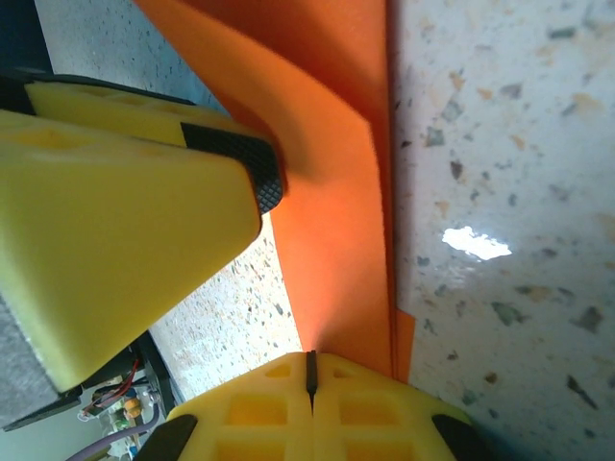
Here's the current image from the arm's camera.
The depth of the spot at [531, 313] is 4.9 centimeters.
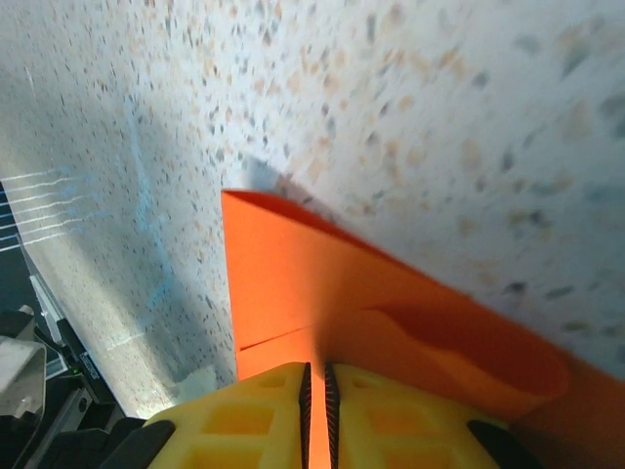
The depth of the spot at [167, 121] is 11.6 centimeters.
